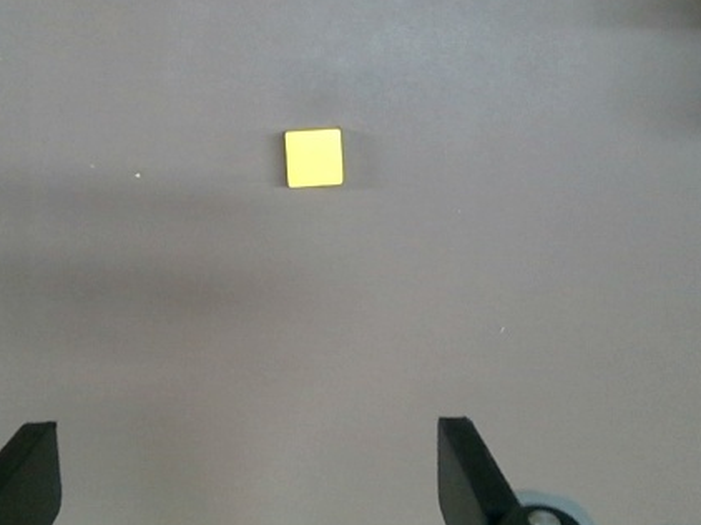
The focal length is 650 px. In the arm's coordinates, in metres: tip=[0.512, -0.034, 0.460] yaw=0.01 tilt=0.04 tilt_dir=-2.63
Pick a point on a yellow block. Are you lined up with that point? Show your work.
Yellow block: pixel (314, 148)
Going straight down, the gripper lands at: (290, 195)
Error right in the image ≈ 0.022 m
Error up in the image ≈ 0.047 m
Image right, in the arm's axes = (cos(yaw), sin(yaw)) = (cos(0.01), sin(0.01)) = (1.000, 0.010)
Image up, in the arm's axes = (-sin(yaw), cos(yaw)) = (-0.010, 1.000)
Move = error right * image right + error up * image up = 0.022 * (1.000, 0.010) + 0.047 * (-0.010, 1.000) = (0.022, 0.047) m
Goal = tip + move = (0.512, -0.034) + (0.022, 0.047) = (0.534, 0.013) m
Distance to move = sqrt(0.022^2 + 0.047^2) = 0.052 m
Lined up (within 0.02 m)? 0.052 >= 0.02, so no
